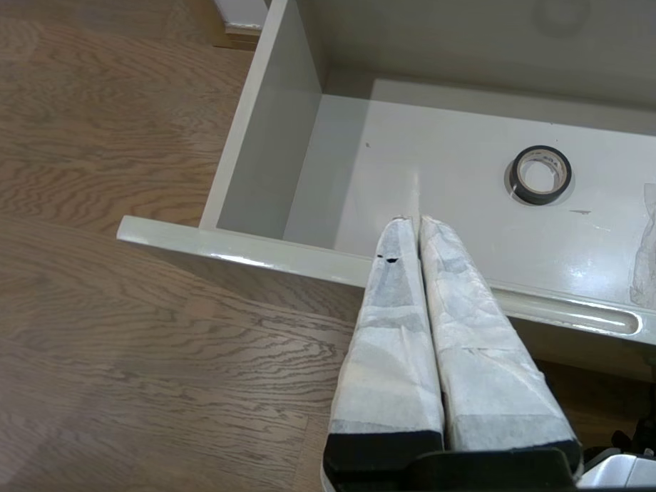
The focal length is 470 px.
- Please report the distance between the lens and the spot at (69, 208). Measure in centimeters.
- It's roughly 110.6 centimeters from the lens.
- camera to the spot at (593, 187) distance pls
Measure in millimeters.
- Around 486 millimeters.
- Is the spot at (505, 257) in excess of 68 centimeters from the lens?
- No
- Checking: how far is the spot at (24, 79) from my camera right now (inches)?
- Depth: 49.7 inches.
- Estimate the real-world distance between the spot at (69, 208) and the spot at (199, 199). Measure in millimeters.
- It's about 311 millimeters.
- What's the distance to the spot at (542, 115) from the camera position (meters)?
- Around 0.522 meters.
